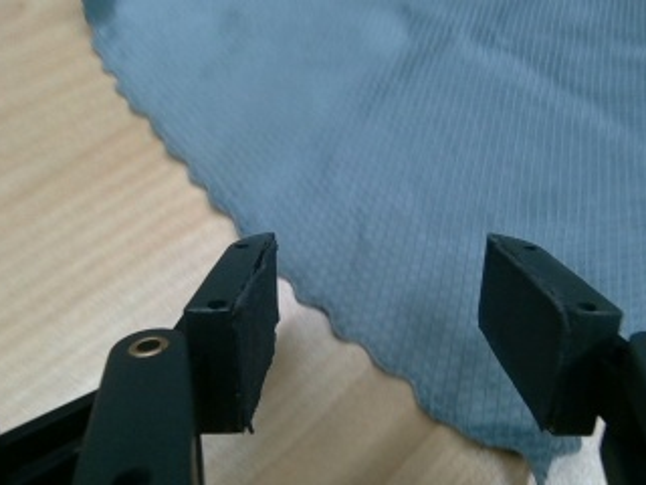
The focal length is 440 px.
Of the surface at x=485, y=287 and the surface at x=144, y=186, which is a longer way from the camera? the surface at x=144, y=186
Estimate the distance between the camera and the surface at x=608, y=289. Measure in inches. 4.7 inches
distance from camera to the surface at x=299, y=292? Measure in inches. 4.7 inches
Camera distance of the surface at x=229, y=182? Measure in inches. 5.5 inches
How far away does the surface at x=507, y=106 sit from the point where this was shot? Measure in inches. 6.3 inches
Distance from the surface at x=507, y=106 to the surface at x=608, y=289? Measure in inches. 3.0 inches
